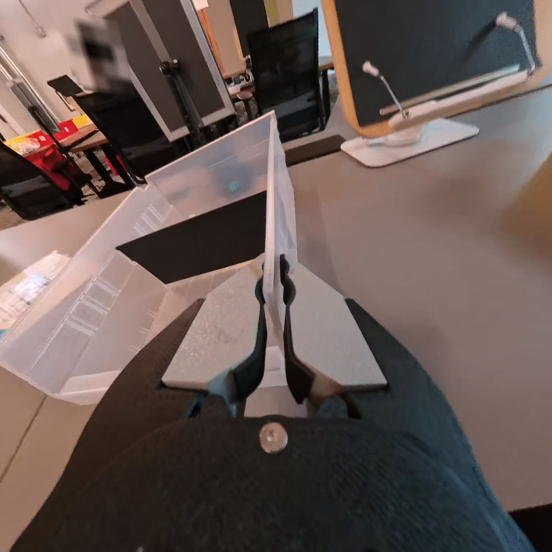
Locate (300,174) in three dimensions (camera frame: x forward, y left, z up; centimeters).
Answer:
(50.6, -5.3, 22.2)

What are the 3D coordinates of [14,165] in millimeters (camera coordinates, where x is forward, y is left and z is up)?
(1688, 1904, 804)

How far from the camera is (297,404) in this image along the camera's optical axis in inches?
7.81

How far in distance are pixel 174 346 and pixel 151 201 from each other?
12.39 inches

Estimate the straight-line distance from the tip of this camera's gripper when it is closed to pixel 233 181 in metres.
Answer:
0.24

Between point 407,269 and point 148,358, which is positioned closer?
point 148,358

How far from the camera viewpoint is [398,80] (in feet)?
1.13

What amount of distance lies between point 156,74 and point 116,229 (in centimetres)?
64.5

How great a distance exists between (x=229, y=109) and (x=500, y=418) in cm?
86.3

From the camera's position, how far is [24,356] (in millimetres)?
168

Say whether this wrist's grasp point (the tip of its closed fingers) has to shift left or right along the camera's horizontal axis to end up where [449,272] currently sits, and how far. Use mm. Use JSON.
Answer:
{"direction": "right", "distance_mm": 189}

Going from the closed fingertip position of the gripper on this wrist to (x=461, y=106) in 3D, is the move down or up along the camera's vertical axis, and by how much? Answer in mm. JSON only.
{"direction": "up", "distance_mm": 243}

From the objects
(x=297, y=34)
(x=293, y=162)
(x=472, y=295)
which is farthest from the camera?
(x=297, y=34)

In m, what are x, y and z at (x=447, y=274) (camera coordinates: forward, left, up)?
(0.251, -0.186, 0.002)

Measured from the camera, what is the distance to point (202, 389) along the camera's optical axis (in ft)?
0.21

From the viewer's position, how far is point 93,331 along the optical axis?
8.38 inches

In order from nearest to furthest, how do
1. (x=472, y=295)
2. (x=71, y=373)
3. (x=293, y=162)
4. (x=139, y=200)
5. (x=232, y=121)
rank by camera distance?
(x=71, y=373)
(x=472, y=295)
(x=139, y=200)
(x=293, y=162)
(x=232, y=121)

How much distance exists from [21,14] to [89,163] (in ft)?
14.41

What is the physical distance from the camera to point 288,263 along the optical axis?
0.12 meters

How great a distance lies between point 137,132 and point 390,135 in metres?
2.03

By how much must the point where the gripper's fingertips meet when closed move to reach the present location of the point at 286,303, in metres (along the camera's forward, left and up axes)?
(-0.045, -0.005, -0.027)

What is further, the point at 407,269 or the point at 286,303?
the point at 407,269

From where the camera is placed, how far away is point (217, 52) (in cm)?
354.8

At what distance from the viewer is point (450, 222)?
11.88 inches

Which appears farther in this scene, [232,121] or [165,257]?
[232,121]

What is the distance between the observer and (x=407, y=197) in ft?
1.18

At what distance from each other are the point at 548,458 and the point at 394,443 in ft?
0.63
